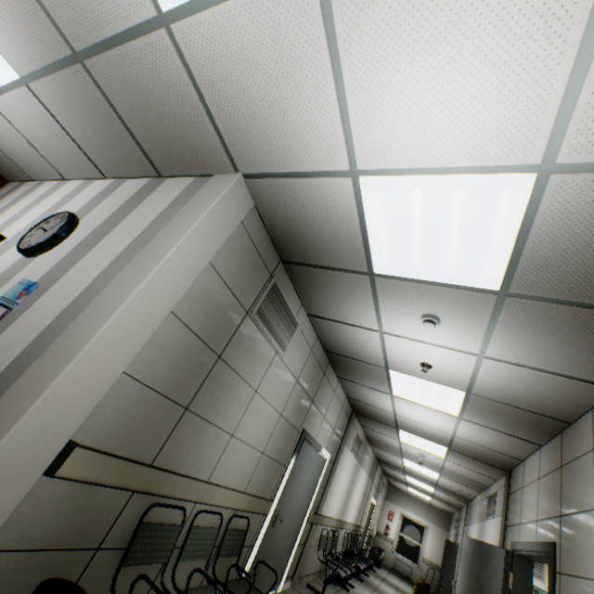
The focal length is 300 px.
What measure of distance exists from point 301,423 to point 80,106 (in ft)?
14.7

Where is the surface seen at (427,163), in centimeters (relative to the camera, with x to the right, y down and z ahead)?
(75, -76, 171)

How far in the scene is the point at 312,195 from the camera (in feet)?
7.44

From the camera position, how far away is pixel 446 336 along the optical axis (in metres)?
2.95

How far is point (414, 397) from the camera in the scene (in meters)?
4.57

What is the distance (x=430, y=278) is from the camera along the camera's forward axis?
7.94 ft

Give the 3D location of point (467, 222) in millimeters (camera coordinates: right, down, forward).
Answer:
(1080, -474, 1883)

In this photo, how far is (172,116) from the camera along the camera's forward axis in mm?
2258

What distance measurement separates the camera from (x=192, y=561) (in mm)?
2830

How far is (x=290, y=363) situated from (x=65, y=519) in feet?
8.14

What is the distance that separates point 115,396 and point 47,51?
8.76 ft

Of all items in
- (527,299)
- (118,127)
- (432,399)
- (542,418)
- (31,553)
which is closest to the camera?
(31,553)

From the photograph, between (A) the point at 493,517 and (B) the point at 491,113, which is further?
(A) the point at 493,517

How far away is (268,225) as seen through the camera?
110 inches

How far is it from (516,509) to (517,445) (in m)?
1.12

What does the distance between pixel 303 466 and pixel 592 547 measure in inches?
133

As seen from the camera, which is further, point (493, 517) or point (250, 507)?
point (493, 517)

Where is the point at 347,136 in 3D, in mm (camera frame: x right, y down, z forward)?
(307, -970, 1800)

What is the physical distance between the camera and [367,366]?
4.41m

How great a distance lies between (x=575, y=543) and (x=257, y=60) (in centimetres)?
455

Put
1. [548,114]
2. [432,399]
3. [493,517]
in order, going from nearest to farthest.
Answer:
[548,114] → [432,399] → [493,517]

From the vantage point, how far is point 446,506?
12.5 m

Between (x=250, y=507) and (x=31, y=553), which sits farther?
(x=250, y=507)
